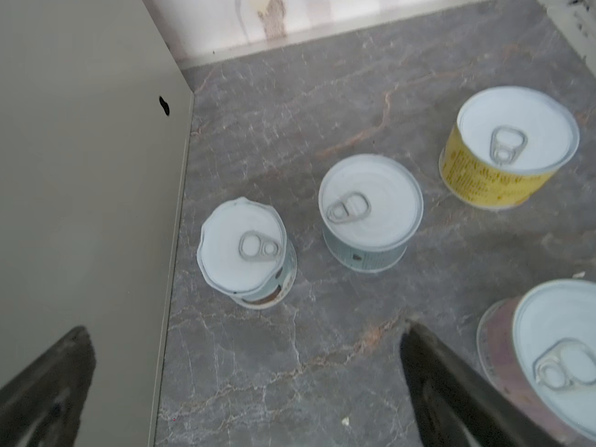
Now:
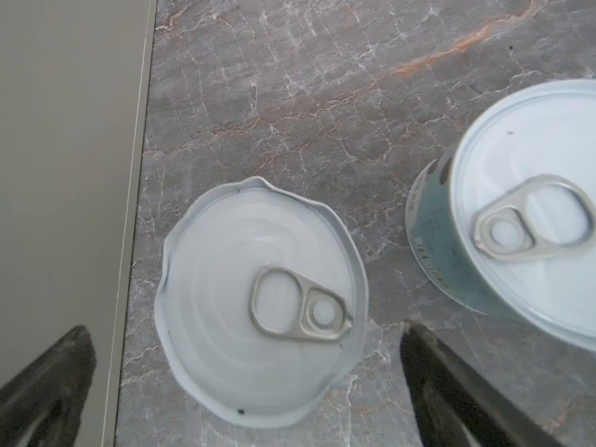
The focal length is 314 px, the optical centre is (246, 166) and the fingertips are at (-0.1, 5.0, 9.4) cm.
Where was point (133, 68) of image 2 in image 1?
[177, 155]
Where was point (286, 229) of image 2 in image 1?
[255, 217]
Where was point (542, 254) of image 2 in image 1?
[351, 218]
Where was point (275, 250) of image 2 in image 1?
[250, 225]
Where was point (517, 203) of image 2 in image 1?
[344, 201]
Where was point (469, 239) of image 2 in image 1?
[326, 217]
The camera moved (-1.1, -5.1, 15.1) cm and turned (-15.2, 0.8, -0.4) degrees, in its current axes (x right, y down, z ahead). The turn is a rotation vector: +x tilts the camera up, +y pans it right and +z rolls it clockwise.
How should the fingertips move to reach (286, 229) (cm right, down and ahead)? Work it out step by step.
Match in image 1: (255, 217)
Lens distortion: small
Without the rotation = (255, 217) rotated by (15.2, -0.8, 0.4) degrees = (250, 133)
Parallax in y = 133 - 229 = -96 px
Pixels from centre = 133 - 166 = -33 px
Depth = (focal length * move down - pixels from centre * move ahead) / parallax = (314 * (-5.1) - (-33) * 15.1) / (-96) = (-1601.4 - (-498.3)) / (-96) = -1103.1 / (-96) = 11.5 cm
Right of the camera = (x - centre x) * depth / focal length = (286 - 246) * 11.5 / 314 = 1.5 cm
Down from the camera = (y - centre y) * depth / focal length = (229 - 166) * 11.5 / 314 = 2.3 cm
Offset = (right, down, depth) - fingertips = (1.5, 2.3, 11.5) - (-0.1, 5.0, 9.4) = (1.6, -2.7, 2.1) cm
Between the fingers? no
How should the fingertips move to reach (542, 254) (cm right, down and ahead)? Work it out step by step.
Match in image 1: (351, 218)
Lens distortion: small
Without the rotation = (351, 218) rotated by (15.2, -0.8, 0.4) degrees = (345, 135)
Parallax in x = 345 - 542 = -197 px
Pixels from centre = 345 - 246 = 99 px
Depth = (focal length * move right - pixels from centre * move ahead) / parallax = (314 * (-1.1) - 99 * 15.1) / (-197) = (-345.4 - 1494.9) / (-197) = -1840.3 / (-197) = 9.3 cm
Right of the camera = (x - centre x) * depth / focal length = (542 - 246) * 9.3 / 314 = 8.8 cm
Down from the camera = (y - centre y) * depth / focal length = (254 - 166) * 9.3 / 314 = 2.6 cm
Offset = (right, down, depth) - fingertips = (8.8, 2.6, 9.3) - (-0.1, 5.0, 9.4) = (8.9, -2.4, -0.1) cm
Between the fingers? no
